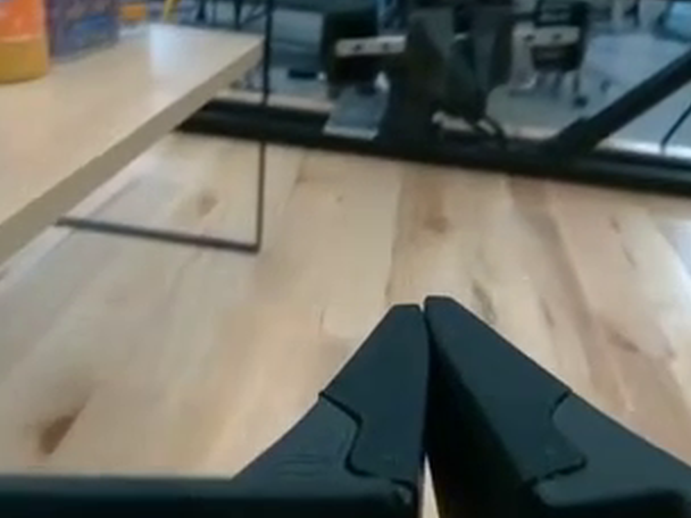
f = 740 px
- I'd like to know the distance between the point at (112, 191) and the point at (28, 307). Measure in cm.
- 17.8 centimetres
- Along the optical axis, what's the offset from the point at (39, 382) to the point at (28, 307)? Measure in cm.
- 5.6 centimetres
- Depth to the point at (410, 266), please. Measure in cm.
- 51.5 centimetres
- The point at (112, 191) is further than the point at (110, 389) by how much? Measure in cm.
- 21.5 centimetres
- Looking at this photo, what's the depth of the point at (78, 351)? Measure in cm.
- 39.3 centimetres
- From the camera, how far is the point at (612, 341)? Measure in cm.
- 45.2 centimetres
